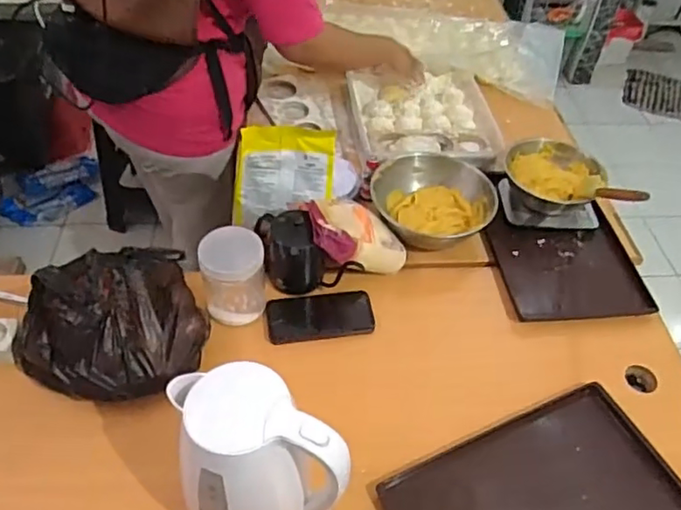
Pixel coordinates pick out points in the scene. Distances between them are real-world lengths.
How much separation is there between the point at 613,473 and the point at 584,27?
7.510 ft

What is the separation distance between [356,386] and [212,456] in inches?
11.87

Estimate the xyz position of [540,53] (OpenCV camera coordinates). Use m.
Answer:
(0.497, -0.500, 1.469)

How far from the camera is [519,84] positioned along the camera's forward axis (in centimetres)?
139.4

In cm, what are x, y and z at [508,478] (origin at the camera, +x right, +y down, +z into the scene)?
(21.9, 29.2, 77.3)

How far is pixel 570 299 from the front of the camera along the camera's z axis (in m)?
0.99

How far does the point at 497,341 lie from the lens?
914mm

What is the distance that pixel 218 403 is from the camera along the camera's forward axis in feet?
2.03

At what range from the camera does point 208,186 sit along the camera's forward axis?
4.211ft

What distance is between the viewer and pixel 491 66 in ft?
4.56

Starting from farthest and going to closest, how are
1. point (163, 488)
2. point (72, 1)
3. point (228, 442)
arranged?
point (72, 1)
point (163, 488)
point (228, 442)

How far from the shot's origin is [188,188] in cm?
129.2

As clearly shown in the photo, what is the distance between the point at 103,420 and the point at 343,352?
1.100 ft

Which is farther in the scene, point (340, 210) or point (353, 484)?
point (340, 210)

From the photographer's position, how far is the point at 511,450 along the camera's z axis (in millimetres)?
800

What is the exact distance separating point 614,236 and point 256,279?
658mm

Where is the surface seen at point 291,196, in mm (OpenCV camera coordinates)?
(-80, -96, 996)

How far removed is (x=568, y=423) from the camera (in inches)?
32.72

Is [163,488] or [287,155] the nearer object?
[163,488]

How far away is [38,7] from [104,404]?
28.30 inches

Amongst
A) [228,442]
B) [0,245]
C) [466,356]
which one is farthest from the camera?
[0,245]

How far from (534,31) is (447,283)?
836 mm

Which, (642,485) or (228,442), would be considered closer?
(228,442)
